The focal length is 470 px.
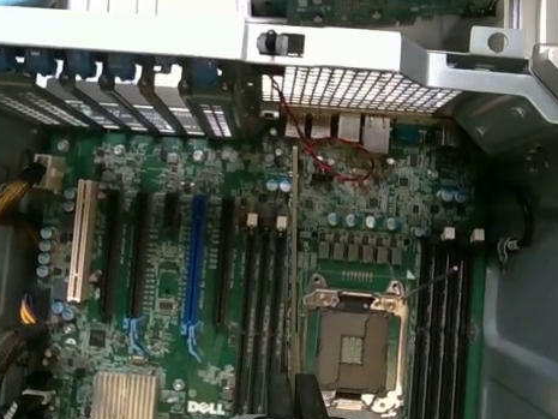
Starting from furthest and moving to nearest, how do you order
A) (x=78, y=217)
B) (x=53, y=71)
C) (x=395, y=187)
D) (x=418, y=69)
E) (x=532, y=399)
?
(x=395, y=187), (x=78, y=217), (x=532, y=399), (x=53, y=71), (x=418, y=69)

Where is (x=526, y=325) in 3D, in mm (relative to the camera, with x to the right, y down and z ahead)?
(152, 72, 298)

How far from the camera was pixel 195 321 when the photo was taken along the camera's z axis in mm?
330

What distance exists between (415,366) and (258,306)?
0.393 ft

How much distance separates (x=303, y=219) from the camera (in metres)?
0.345

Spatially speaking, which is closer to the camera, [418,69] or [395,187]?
[418,69]

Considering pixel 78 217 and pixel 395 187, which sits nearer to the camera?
pixel 78 217

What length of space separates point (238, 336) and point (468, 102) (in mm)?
215

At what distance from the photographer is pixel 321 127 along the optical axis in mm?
332

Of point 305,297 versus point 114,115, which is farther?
point 305,297

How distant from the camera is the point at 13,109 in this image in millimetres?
287

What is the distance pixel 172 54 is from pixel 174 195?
158 millimetres

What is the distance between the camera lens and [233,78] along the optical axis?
0.236 metres

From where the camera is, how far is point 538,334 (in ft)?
0.935

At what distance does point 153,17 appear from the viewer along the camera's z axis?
194 mm

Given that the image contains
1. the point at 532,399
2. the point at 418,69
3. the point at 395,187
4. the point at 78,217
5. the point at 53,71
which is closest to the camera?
the point at 418,69

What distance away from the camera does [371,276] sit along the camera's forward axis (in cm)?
34.4

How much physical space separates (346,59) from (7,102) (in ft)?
0.667

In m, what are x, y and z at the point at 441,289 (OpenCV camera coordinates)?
(0.115, 0.057, 0.343)

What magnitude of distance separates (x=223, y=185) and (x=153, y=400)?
0.161m

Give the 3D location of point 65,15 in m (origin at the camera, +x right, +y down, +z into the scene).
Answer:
(-0.090, -0.082, 0.192)

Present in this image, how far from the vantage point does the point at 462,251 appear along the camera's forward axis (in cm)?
34.4

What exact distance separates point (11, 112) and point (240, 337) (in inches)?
8.52
